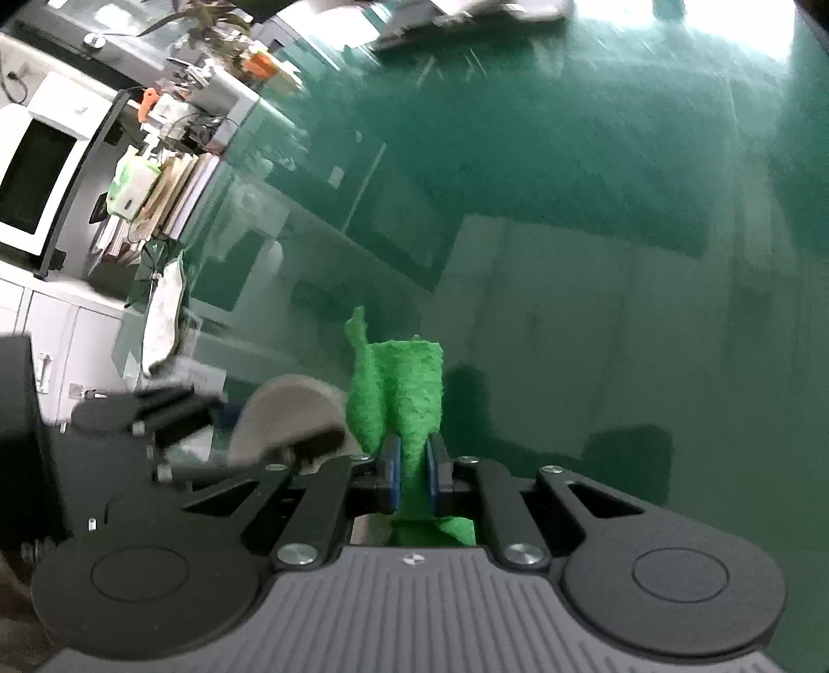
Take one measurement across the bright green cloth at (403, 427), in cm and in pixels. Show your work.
Real size ≈ 3.5 cm
Opposite edges: (353, 436), (441, 421)
Apparent size = sqrt((441 - 353)^2 + (436 - 421)^2) = 89 px
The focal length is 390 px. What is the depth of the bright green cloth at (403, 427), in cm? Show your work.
Distance = focal length * real size / apparent size = 390 * 3.5 / 89 = 15.3 cm
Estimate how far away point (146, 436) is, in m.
0.156
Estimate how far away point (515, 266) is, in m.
0.204
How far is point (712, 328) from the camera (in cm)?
14.1
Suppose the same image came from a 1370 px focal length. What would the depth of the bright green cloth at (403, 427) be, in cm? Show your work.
Distance = focal length * real size / apparent size = 1370 * 3.5 / 89 = 53.9 cm
